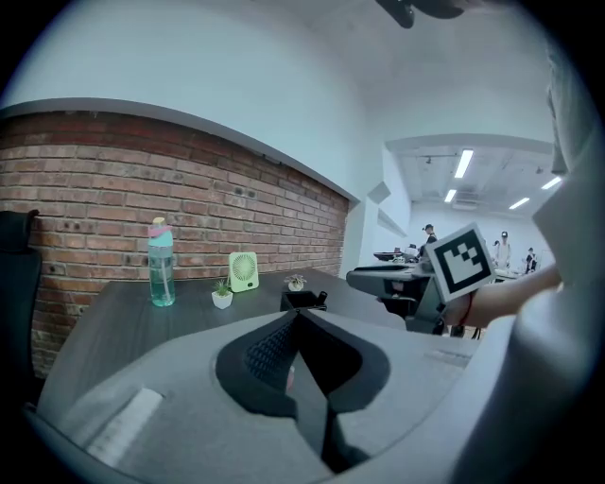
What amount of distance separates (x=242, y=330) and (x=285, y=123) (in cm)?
88.5

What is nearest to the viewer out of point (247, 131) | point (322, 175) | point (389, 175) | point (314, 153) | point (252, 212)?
point (247, 131)

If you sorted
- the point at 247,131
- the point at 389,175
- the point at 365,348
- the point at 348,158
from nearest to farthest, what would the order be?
1. the point at 365,348
2. the point at 247,131
3. the point at 348,158
4. the point at 389,175

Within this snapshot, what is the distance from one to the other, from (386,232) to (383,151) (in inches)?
74.19

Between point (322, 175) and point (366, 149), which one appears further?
point (366, 149)

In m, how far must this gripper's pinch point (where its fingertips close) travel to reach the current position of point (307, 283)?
0.688

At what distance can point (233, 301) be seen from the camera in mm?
473

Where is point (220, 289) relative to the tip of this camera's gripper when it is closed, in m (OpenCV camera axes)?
(-0.269, 0.112, 0.312)

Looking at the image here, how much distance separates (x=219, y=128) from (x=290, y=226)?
672 mm

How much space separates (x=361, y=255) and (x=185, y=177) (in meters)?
1.490

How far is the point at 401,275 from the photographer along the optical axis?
0.512ft

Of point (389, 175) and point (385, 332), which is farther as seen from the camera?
point (389, 175)

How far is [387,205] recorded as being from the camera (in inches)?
79.53

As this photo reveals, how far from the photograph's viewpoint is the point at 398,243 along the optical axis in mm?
3848

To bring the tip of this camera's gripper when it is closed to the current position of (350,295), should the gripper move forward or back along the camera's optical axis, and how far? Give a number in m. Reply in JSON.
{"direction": "forward", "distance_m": 0.548}

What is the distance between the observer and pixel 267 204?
0.799 meters

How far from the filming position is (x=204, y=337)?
0.060m

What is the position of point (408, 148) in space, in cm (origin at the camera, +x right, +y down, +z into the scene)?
(122.8, -102.8, 121.2)

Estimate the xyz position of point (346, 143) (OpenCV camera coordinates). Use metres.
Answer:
(0.406, -0.845, 1.072)

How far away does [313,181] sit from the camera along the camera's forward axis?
103.7 cm

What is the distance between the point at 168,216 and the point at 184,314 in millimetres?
404

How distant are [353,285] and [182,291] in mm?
600

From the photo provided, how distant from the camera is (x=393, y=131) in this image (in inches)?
45.01

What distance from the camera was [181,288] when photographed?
46.1 centimetres

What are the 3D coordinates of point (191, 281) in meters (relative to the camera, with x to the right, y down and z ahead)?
(-0.492, 0.188, 0.543)

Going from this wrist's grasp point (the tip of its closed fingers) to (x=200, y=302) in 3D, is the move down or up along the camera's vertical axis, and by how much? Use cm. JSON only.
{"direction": "down", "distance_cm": 16.6}

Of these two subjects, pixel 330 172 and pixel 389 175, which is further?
pixel 389 175
